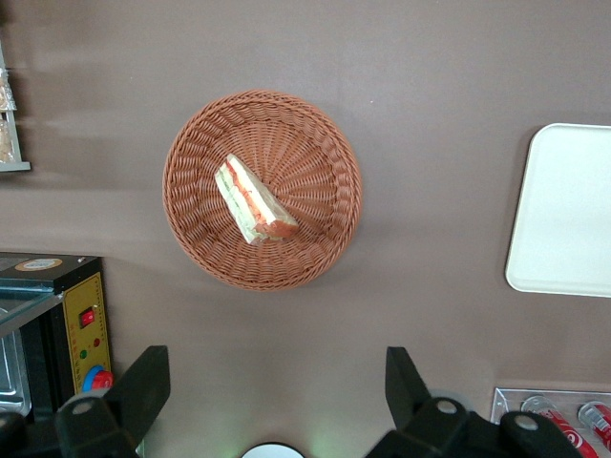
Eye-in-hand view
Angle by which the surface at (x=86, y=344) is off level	90 degrees
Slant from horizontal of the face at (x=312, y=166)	1 degree
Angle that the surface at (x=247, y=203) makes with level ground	44 degrees
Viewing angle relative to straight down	13 degrees
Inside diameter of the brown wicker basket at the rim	275 mm
